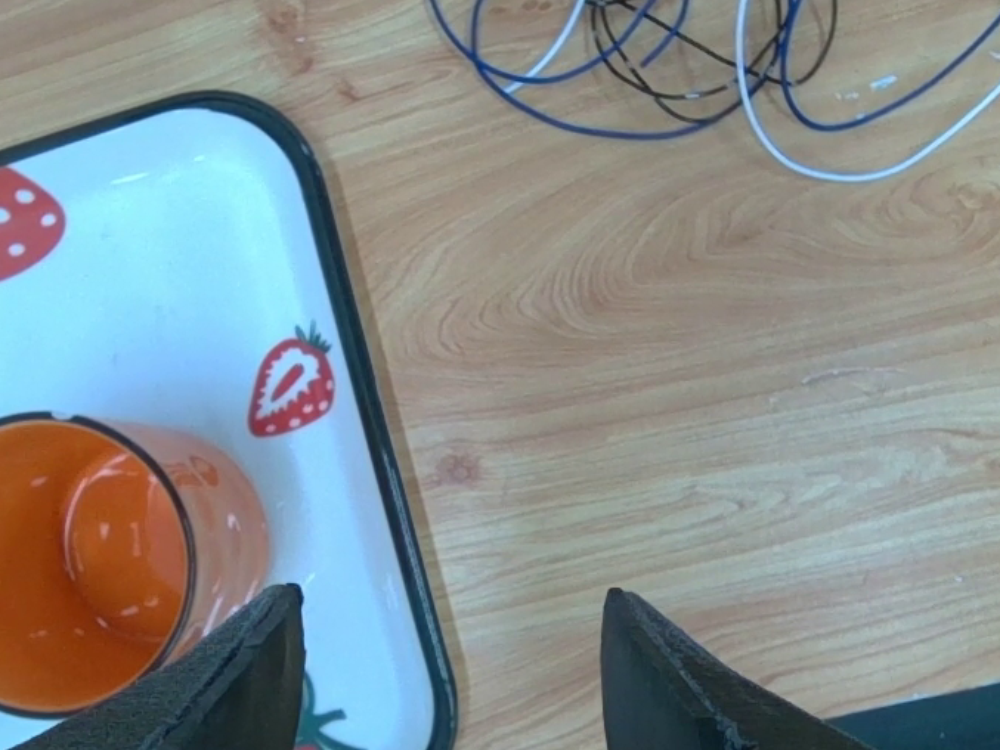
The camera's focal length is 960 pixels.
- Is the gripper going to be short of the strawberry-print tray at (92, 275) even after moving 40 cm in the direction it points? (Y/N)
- N
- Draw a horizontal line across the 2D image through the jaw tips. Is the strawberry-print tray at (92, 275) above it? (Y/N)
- Y
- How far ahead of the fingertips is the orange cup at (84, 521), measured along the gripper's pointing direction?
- 13.4 cm
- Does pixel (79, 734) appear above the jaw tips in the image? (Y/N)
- N
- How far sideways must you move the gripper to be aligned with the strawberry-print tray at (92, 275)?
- left 13.6 cm
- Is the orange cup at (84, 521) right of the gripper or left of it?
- left
